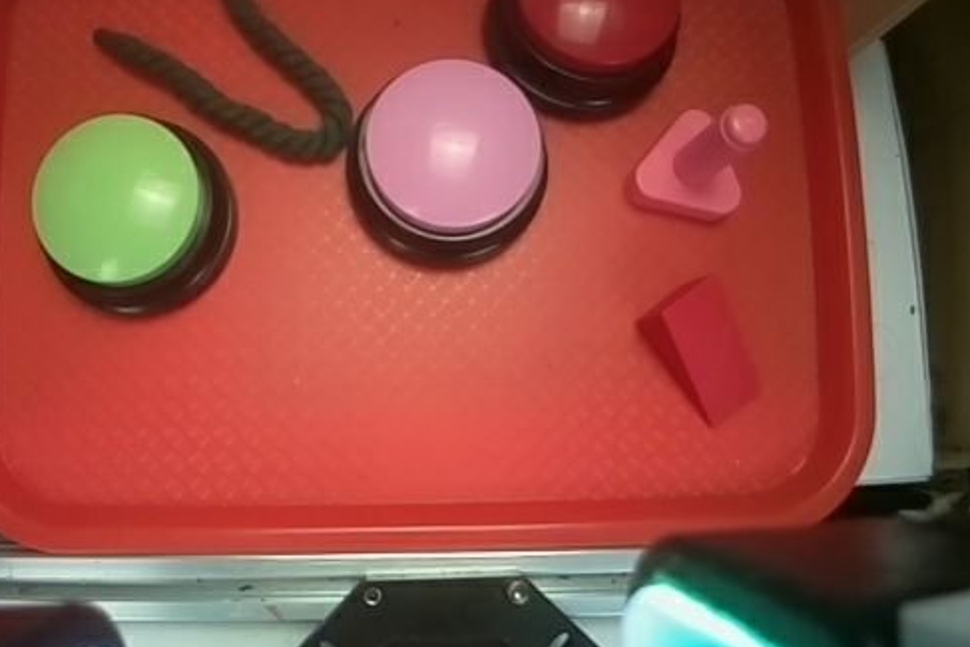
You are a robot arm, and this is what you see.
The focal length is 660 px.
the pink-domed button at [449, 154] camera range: 25 centimeters
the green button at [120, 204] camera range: 25 centimeters
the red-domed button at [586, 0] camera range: 26 centimeters
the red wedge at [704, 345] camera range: 28 centimeters
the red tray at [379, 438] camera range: 28 centimeters
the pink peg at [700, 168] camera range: 27 centimeters
